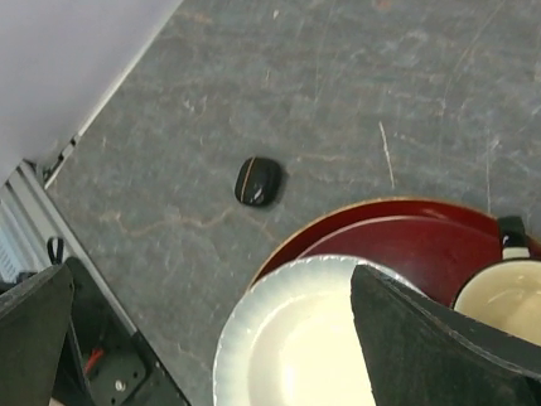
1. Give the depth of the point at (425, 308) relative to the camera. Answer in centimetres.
10.9 centimetres
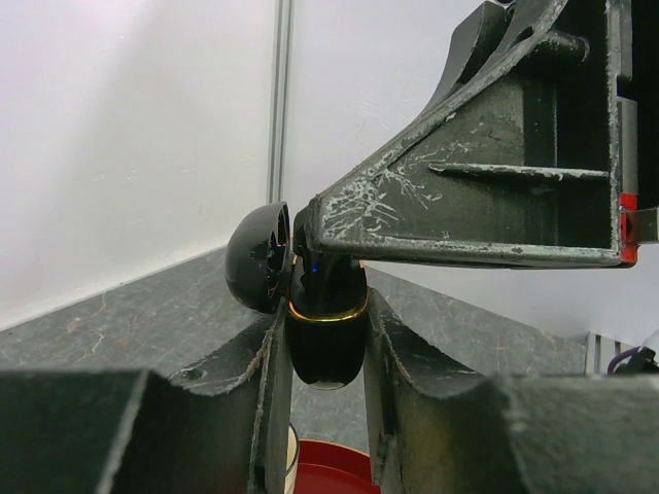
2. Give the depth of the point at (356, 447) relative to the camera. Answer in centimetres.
44.4 centimetres
